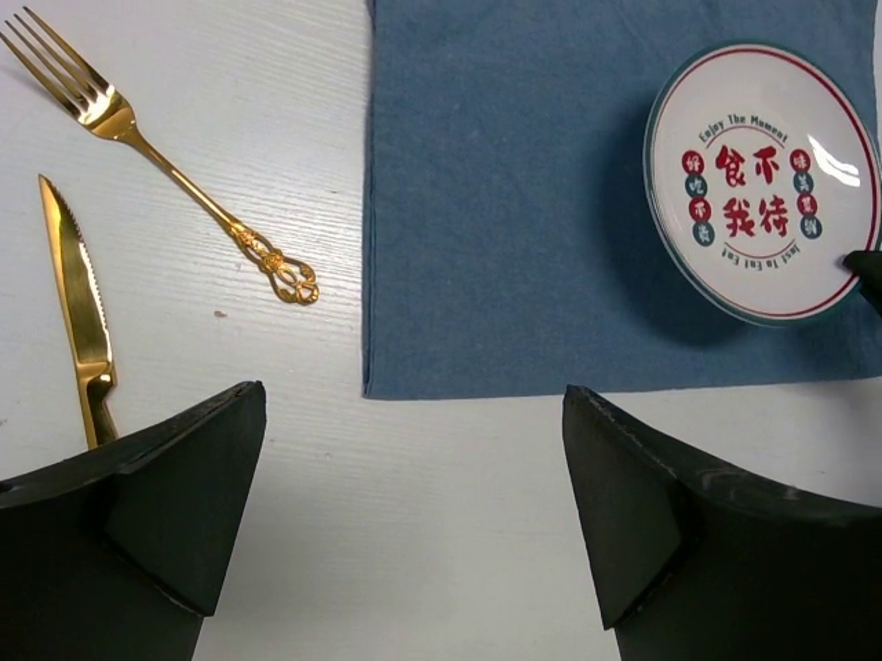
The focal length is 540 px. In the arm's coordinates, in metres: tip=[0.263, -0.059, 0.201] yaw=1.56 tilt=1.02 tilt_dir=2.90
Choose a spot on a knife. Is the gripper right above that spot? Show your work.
Knife: at (75, 276)
Going straight down, the gripper lands at: (312, 391)
Offset right in the picture ≈ -0.129 m
Offset up in the picture ≈ 0.062 m
Picture right, in the arm's axes = (cos(yaw), sin(yaw)) = (cos(1.56), sin(1.56)) = (0.011, 1.000)
Picture up, in the arm's axes = (-sin(yaw), cos(yaw)) = (-1.000, 0.011)
Move = offset right · picture right + offset up · picture up = -0.129 · (0.011, 1.000) + 0.062 · (-1.000, 0.011) = (-0.063, -0.128) m
Goal = tip + move = (0.263, -0.059) + (-0.063, -0.128) = (0.200, -0.187) m
Distance to move = √((-0.063)² + (-0.128)²) = 0.143 m
Lined up (within 0.02 m)? 0.143 ≥ 0.02, so no
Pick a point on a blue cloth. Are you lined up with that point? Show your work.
Blue cloth: at (521, 276)
Going straight down, the gripper lands at: (312, 391)
Offset right in the picture ≈ 0.139 m
Offset up in the picture ≈ 0.080 m
Picture right, in the arm's axes = (cos(yaw), sin(yaw)) = (cos(1.56), sin(1.56)) = (0.011, 1.000)
Picture up, in the arm's axes = (-sin(yaw), cos(yaw)) = (-1.000, 0.011)
Move = offset right · picture right + offset up · picture up = 0.139 · (0.011, 1.000) + 0.080 · (-1.000, 0.011) = (-0.078, 0.140) m
Goal = tip + move = (0.263, -0.059) + (-0.078, 0.140) = (0.185, 0.081) m
Distance to move = √((-0.078)² + 0.140²) = 0.160 m
Lined up (within 0.02 m)? 0.160 ≥ 0.02, so no
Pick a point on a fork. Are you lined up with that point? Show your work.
Fork: at (93, 102)
Going straight down, the gripper lands at: (312, 391)
Offset right in the picture ≈ -0.125 m
Offset up in the picture ≈ 0.158 m
Picture right, in the arm's axes = (cos(yaw), sin(yaw)) = (cos(1.56), sin(1.56)) = (0.011, 1.000)
Picture up, in the arm's axes = (-sin(yaw), cos(yaw)) = (-1.000, 0.011)
Move = offset right · picture right + offset up · picture up = -0.125 · (0.011, 1.000) + 0.158 · (-1.000, 0.011) = (-0.159, -0.123) m
Goal = tip + move = (0.263, -0.059) + (-0.159, -0.123) = (0.104, -0.182) m
Distance to move = √((-0.159)² + (-0.123)²) = 0.201 m
Lined up (within 0.02 m)? 0.201 ≥ 0.02, so no
